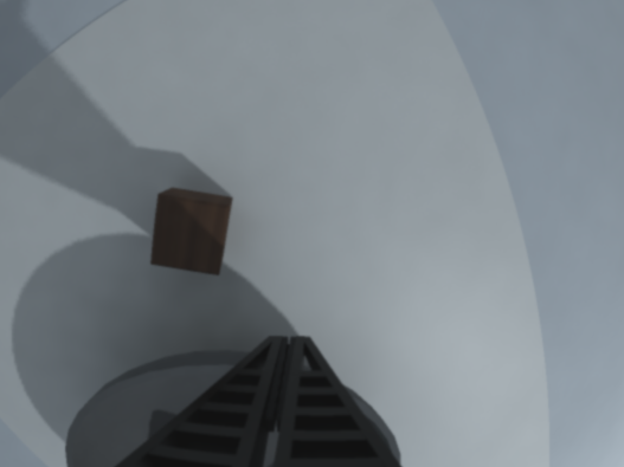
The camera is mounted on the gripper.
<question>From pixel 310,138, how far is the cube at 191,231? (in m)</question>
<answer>approx 0.055 m</answer>
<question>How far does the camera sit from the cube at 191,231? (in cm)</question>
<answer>Close to 10.6 cm.</answer>
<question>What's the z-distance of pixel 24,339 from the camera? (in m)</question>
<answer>Around 0.124 m.</answer>
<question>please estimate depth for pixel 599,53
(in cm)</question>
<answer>The depth is 14.4 cm.</answer>
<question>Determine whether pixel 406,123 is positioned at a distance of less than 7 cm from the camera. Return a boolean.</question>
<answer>false</answer>
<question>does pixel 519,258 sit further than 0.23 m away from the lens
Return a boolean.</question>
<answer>false</answer>
